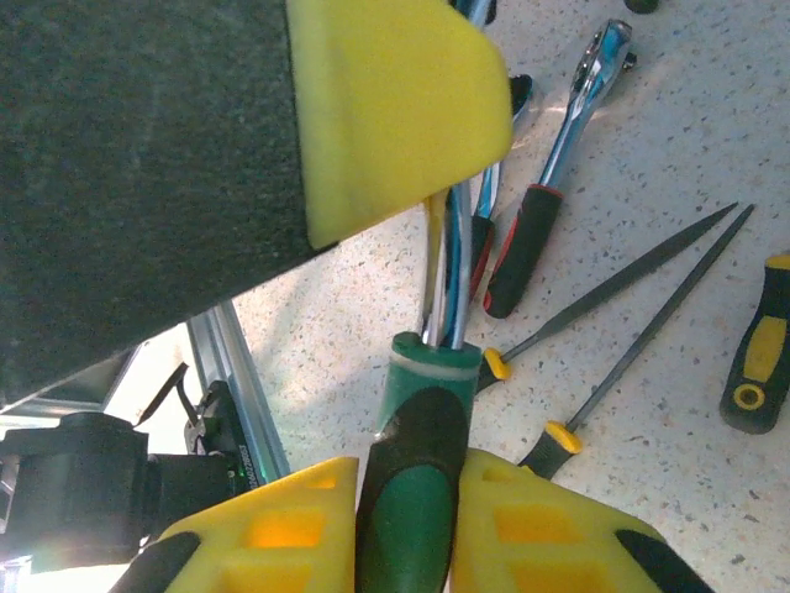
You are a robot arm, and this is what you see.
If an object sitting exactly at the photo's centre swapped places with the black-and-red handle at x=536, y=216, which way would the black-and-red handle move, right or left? left
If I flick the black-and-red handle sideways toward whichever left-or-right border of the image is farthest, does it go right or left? left
